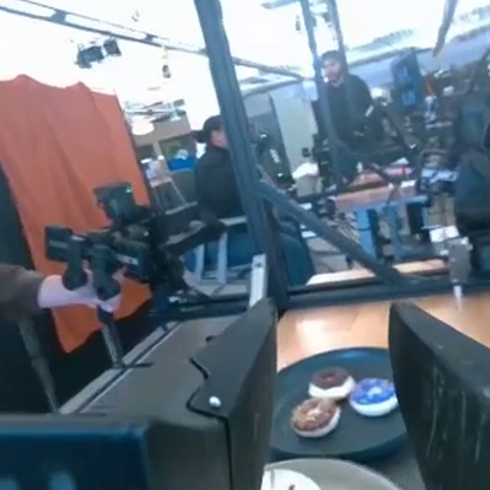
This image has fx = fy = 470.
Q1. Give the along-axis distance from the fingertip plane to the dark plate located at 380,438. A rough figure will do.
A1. 253 mm

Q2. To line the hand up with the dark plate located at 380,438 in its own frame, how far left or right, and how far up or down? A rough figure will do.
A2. Right: 77 mm, down: 254 mm

